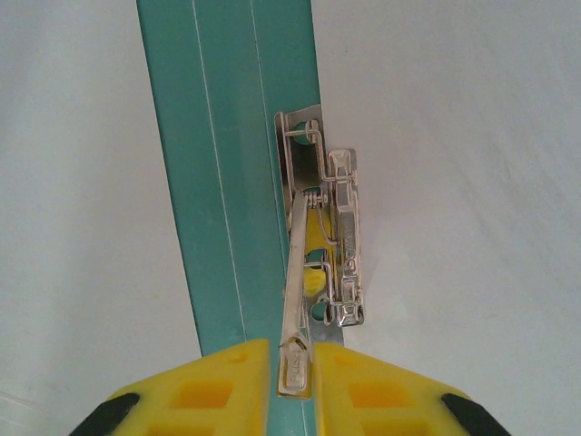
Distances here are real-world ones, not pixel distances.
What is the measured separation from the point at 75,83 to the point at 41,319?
94mm

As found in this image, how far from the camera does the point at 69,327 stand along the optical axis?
0.144m

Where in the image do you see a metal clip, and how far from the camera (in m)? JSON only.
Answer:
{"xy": [340, 237], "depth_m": 0.134}

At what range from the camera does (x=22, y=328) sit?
0.144 m

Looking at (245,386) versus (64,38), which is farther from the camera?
(64,38)

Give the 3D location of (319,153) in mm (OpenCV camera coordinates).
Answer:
(10, -24, 129)

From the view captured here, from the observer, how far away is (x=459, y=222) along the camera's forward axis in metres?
0.141

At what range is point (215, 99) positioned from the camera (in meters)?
0.125

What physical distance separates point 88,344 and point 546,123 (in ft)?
0.662

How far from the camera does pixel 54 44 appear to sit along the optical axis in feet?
0.407

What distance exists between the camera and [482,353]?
153 millimetres

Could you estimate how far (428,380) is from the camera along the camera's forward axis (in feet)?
0.227

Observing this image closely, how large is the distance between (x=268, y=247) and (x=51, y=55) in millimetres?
103

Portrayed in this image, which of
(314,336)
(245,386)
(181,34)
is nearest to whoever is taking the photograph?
(245,386)

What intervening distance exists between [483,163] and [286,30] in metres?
0.089

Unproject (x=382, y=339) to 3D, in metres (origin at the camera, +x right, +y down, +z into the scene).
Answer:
(0.039, 0.050, 0.150)

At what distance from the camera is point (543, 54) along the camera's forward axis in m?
0.130
